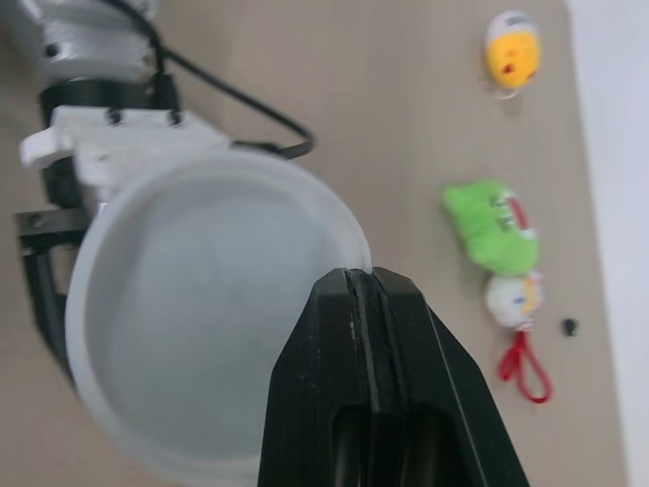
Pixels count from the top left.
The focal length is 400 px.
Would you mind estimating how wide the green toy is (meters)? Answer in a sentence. The physical width of the green toy comes out to 0.065 metres.
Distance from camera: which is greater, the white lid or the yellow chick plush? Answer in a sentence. Between the white lid and the yellow chick plush, the one lying at greater depth is the yellow chick plush.
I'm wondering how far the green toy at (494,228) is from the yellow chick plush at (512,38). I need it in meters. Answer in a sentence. Measured point to point, the yellow chick plush at (512,38) and the green toy at (494,228) are 0.256 metres apart.
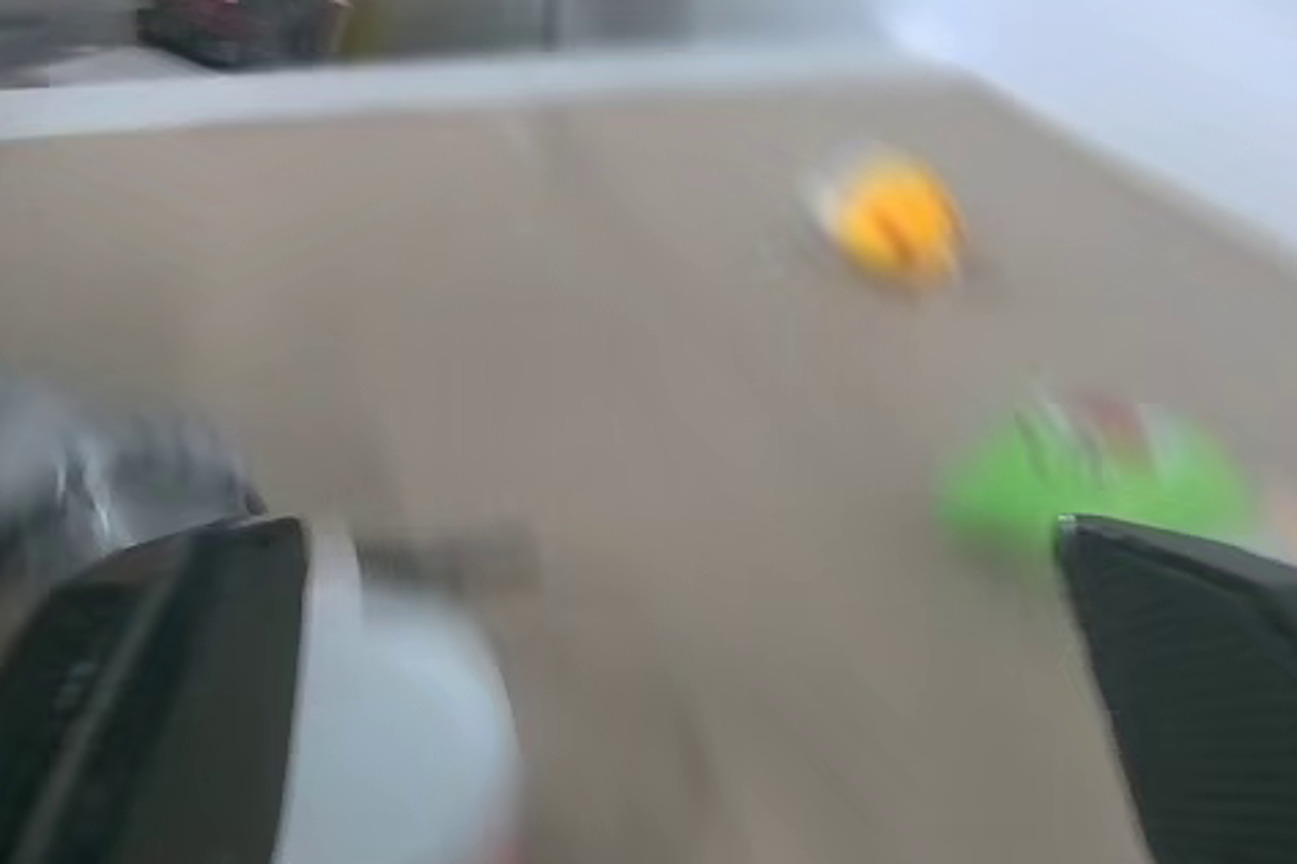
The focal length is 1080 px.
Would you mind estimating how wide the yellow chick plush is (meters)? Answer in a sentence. The physical width of the yellow chick plush comes out to 0.060 metres.
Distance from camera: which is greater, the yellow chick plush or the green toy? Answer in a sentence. Between the yellow chick plush and the green toy, the one lying at greater depth is the yellow chick plush.
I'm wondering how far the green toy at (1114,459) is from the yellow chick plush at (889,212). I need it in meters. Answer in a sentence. Measured point to point, the yellow chick plush at (889,212) and the green toy at (1114,459) are 0.233 metres apart.
